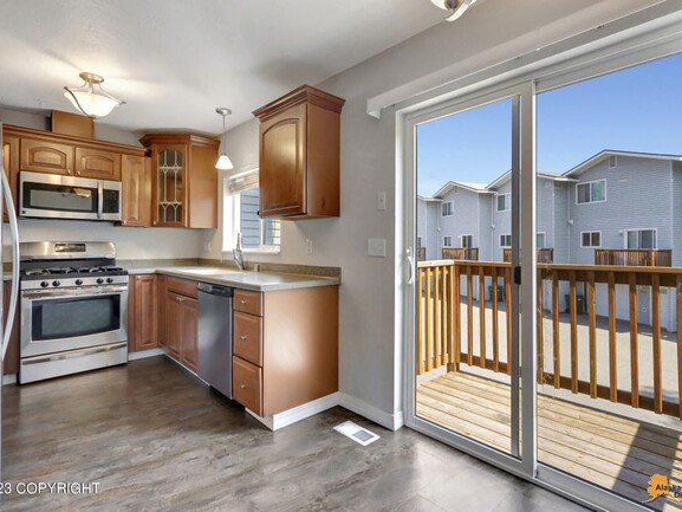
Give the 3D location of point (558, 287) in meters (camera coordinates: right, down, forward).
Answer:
(1.07, 0.16, 1.81)

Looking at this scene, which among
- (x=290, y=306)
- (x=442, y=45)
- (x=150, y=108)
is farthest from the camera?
(x=150, y=108)

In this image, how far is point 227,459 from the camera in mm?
2077

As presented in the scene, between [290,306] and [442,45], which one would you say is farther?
[290,306]

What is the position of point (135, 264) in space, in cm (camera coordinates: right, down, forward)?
(-234, 9, 435)

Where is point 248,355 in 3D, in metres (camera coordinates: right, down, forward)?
(-0.60, 0.65, 2.49)

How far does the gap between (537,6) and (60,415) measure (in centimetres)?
373

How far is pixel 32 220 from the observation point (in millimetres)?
3771

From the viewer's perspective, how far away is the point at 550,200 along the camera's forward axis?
5.94ft

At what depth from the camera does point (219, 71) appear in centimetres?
276

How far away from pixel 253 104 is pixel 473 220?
2.29 meters

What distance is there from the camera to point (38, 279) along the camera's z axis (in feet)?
10.8

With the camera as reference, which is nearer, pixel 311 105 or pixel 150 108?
pixel 311 105

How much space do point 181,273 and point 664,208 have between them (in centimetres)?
341

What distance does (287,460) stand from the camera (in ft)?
6.75

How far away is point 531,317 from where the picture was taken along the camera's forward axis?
6.04 ft

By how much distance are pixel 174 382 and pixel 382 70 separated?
2.97 meters

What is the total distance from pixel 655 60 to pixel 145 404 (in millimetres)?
3551

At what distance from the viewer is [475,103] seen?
6.77ft

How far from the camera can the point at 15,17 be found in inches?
83.8

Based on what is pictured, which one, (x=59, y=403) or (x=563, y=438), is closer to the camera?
(x=563, y=438)

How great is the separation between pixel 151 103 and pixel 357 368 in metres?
2.89

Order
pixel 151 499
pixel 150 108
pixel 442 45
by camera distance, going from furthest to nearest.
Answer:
pixel 150 108
pixel 442 45
pixel 151 499
